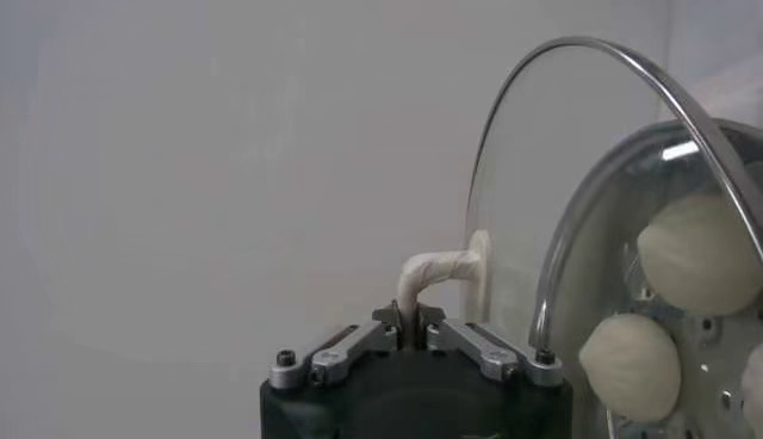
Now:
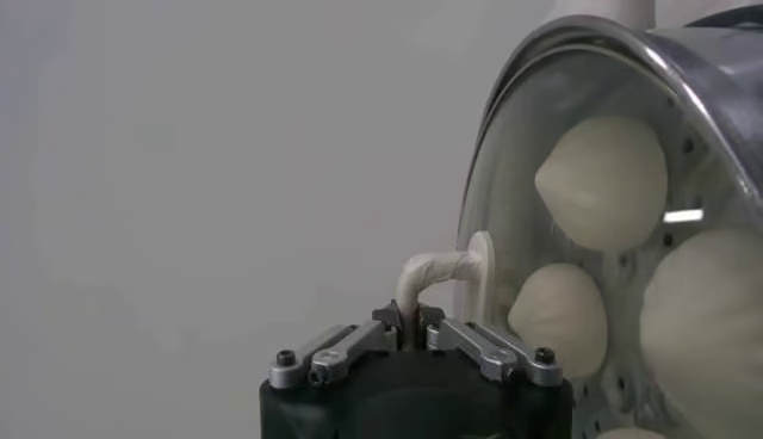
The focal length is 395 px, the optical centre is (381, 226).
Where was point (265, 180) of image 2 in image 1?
[345, 192]
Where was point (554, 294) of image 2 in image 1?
[630, 342]
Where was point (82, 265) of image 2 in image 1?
[174, 246]
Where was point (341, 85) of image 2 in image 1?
[426, 114]
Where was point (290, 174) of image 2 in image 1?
[368, 190]
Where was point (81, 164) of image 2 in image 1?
[187, 155]
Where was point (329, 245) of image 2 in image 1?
[396, 261]
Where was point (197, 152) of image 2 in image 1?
[288, 158]
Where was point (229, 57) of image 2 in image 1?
[328, 76]
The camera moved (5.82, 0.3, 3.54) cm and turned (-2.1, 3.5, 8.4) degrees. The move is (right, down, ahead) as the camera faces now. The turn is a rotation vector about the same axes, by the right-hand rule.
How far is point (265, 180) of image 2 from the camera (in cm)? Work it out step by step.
Match in image 1: (345, 192)
Lens distortion: small
Without the rotation = (345, 192) rotated by (2.1, -3.5, -8.4) degrees = (315, 185)
Shift in x = 315 − 265 = 50 px
Pixels from centre = 315 − 381 = -66 px
Depth = (focal length × move right − pixels from centre × move ahead) ÷ shift = (395 × 5.82 − (-66) × 3.54) ÷ 50 = (2298.9 − (-233.64)) ÷ 50 = 2532.54 ÷ 50 = 50.7 cm
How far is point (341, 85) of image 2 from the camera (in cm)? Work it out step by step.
Match in image 1: (426, 114)
Lens distortion: small
Without the rotation = (426, 114) rotated by (2.1, -3.5, -8.4) degrees = (384, 95)
Shift in x = 384 − 341 = 43 px
Pixels from centre = 384 − 381 = 3 px
Depth = (focal length × move right − pixels from centre × move ahead) ÷ shift = (395 × 5.82 − 3 × 3.54) ÷ 43 = (2298.9 − 10.62) ÷ 43 = 2288.28 ÷ 43 = 53.2 cm
